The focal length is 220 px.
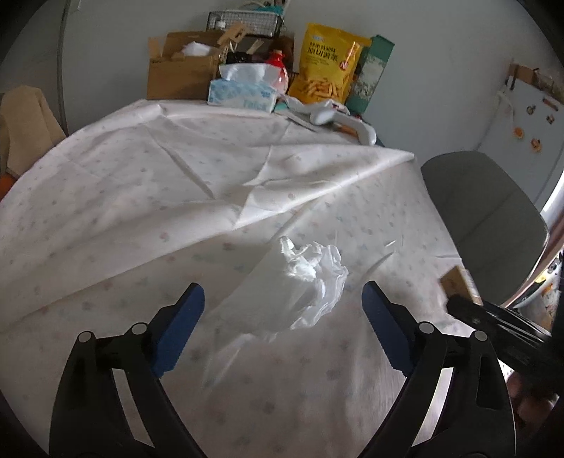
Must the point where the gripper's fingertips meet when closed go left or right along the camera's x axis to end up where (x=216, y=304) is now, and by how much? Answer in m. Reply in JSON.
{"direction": "left", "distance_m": 0.042}

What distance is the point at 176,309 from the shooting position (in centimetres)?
8.1

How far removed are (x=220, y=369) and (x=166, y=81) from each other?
53.0cm

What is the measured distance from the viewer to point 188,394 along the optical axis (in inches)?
3.41

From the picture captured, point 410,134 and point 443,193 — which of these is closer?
point 443,193

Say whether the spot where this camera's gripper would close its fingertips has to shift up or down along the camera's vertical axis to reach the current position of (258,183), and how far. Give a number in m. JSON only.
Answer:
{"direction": "up", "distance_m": 0.080}

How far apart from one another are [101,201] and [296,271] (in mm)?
196

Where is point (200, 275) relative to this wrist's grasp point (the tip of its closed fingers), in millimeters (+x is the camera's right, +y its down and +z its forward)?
(-57, 0, 12)

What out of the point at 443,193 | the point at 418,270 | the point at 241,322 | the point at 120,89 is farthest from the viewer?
the point at 120,89

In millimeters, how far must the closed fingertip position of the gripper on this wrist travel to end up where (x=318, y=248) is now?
43

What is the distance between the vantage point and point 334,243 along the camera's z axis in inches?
7.79

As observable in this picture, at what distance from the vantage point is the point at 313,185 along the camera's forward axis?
238mm

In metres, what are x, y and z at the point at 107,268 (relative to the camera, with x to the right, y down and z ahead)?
(-0.124, 0.031, 0.115)

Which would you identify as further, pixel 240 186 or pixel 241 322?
pixel 240 186

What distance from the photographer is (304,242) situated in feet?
0.623

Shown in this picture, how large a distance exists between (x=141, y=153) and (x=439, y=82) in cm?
109.6

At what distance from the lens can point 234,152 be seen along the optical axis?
0.263 metres

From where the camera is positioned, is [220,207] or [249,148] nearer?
[220,207]

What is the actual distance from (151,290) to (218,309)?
0.049 m

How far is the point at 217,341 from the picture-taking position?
11.5 centimetres

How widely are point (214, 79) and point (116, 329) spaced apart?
476mm

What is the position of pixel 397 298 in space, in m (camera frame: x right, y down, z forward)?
(0.104, 0.066, 0.169)

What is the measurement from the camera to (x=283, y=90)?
497 millimetres

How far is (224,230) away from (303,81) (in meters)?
0.611

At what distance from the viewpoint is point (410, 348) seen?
0.200ft

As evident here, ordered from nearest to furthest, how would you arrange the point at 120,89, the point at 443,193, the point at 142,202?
the point at 142,202
the point at 443,193
the point at 120,89

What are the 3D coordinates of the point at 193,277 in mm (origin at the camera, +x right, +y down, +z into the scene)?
(-62, 36, 140)
